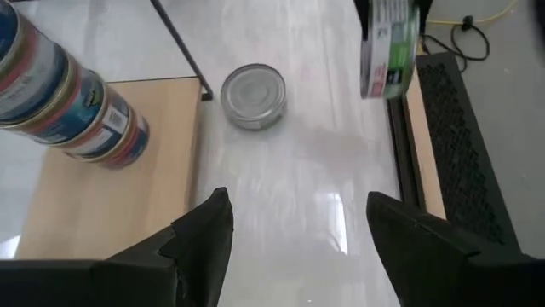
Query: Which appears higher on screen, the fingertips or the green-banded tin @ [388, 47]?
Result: The green-banded tin @ [388, 47].
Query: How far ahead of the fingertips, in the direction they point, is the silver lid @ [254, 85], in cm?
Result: About 27 centimetres.
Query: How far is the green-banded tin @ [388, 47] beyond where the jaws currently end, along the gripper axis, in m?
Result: About 0.11 metres.
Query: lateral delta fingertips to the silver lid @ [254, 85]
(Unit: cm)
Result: 4 centimetres left.
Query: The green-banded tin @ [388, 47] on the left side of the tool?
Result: No.
